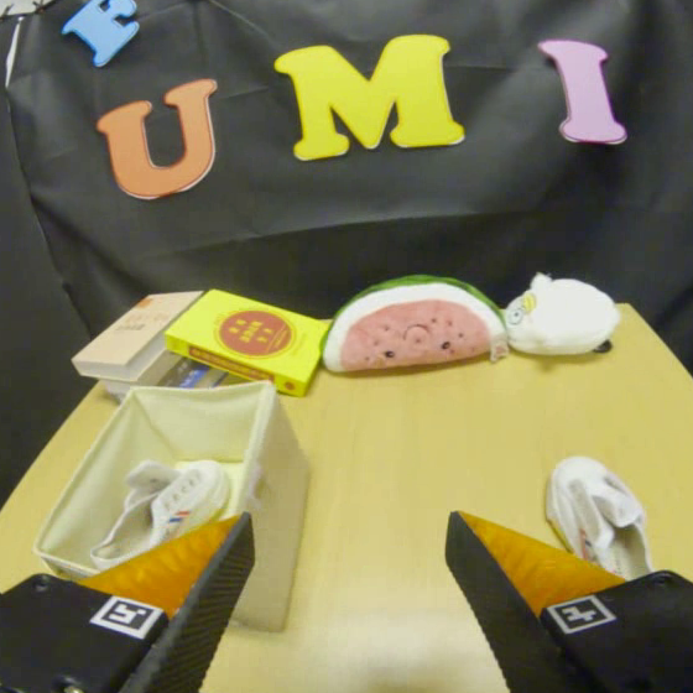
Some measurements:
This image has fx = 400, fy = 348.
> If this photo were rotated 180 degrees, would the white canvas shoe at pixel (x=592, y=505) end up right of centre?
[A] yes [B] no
B
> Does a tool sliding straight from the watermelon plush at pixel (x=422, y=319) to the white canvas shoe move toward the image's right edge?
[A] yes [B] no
A
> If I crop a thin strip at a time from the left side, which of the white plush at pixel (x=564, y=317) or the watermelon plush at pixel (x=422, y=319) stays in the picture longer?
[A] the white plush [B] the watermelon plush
A
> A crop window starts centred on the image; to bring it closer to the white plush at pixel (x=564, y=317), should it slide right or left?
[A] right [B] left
A
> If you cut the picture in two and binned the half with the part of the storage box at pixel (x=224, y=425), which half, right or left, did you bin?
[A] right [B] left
B
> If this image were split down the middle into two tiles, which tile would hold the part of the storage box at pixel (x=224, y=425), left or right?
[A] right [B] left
B
